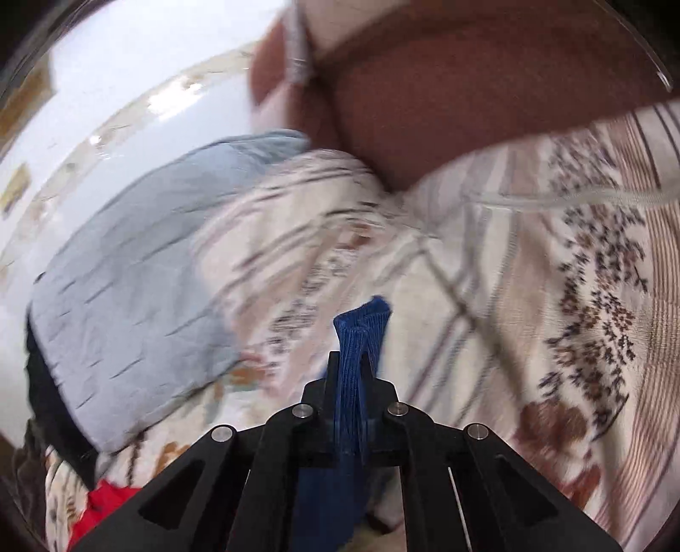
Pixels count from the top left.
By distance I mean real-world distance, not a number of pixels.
Can you estimate how far pixel 247,275 is from pixel 300,452? Answer: 21.5 cm
Along the viewing direction, how far away is pixel 253,437? Answer: 6.5 cm
How far does pixel 247,275 lie from the point of view of this shot? Answer: 25.0 cm
Can you tell how far pixel 285,102 is from the camera? Answer: 36.3 cm
Along the viewing direction, how far away is pixel 346,240? Answer: 25.6 cm
What is the depth value of pixel 300,452? Answer: 6.3 cm
Estimate the camera's range to pixel 164,448. Answer: 25.9 cm
